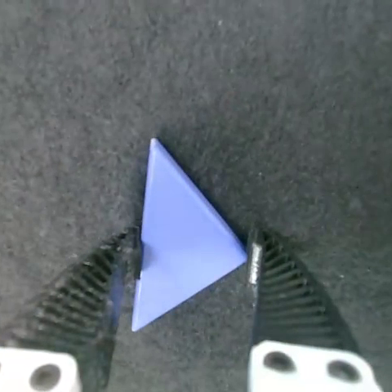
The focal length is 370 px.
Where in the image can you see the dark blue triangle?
(179,237)

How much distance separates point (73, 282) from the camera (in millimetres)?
98

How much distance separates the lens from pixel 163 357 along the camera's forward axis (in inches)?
5.46

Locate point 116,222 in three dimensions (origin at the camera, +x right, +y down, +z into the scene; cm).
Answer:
(-2.5, 0.8, 11.5)

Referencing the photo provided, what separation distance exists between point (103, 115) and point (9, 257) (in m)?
0.059

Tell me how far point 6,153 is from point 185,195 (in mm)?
54

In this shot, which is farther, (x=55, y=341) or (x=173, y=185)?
(x=173, y=185)

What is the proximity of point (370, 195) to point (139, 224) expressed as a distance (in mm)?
69

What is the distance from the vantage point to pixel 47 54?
0.096 meters

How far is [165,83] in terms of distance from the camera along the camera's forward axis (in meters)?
0.099

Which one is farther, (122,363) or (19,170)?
(122,363)

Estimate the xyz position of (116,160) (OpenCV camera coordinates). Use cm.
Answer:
(-2.3, -1.0, 10.7)

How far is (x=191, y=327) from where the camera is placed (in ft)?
0.436

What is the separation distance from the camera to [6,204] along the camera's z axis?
0.113 meters

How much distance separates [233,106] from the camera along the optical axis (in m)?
0.102

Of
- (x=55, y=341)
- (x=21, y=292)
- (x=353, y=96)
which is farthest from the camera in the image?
(x=21, y=292)

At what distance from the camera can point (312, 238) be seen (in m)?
0.118
